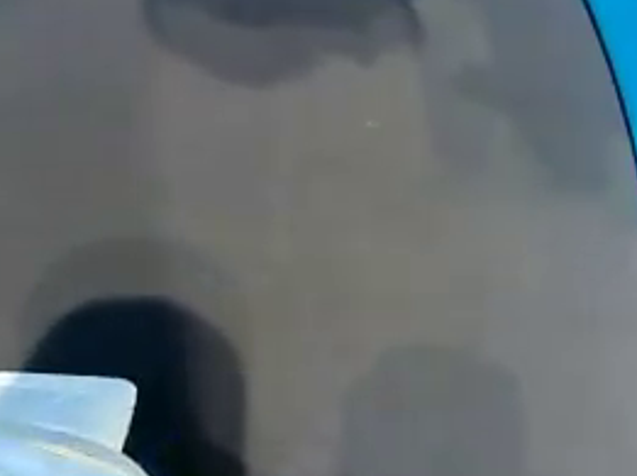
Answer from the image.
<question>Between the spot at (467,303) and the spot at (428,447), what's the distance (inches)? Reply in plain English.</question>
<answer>Straight-line distance, the spot at (467,303) to the spot at (428,447): 2.1 inches.</answer>
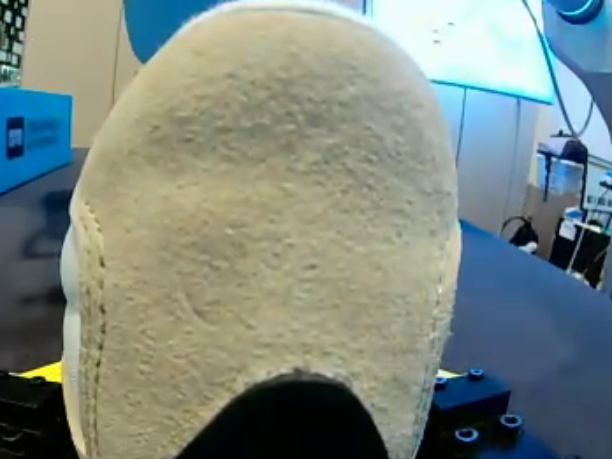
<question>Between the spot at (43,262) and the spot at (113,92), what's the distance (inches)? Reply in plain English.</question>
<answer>Straight-line distance, the spot at (43,262) to the spot at (113,92): 93.3 inches.</answer>
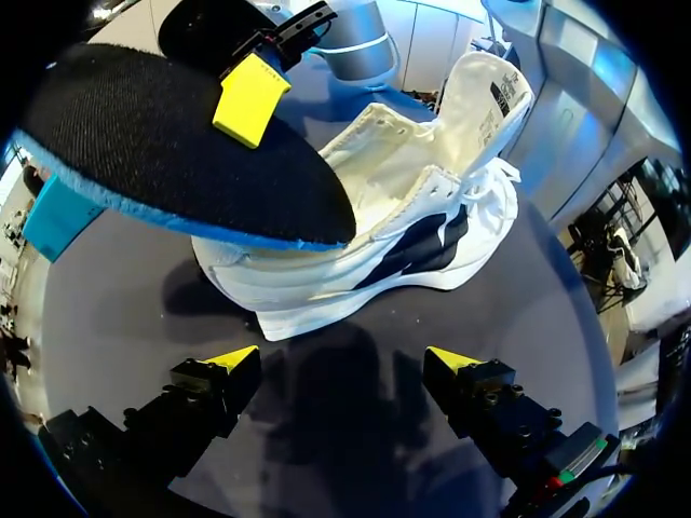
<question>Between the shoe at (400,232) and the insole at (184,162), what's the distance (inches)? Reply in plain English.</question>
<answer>Straight-line distance, the shoe at (400,232) to the insole at (184,162): 3.7 inches.</answer>
